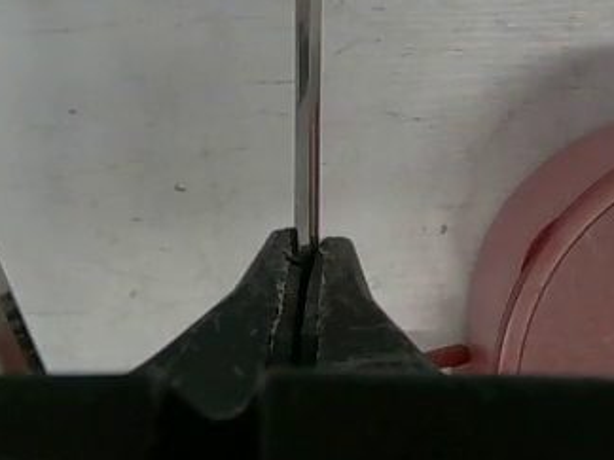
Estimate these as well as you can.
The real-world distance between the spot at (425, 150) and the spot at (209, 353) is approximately 18.1 cm.
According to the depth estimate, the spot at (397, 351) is 8.9 cm from the camera.
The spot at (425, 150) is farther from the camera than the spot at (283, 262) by 13.0 cm.
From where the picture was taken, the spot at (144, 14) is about 25.8 cm away.
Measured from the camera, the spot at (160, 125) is 26.5 cm away.
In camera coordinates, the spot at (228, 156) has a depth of 26.5 cm.
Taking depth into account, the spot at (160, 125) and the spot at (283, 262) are 15.3 cm apart.
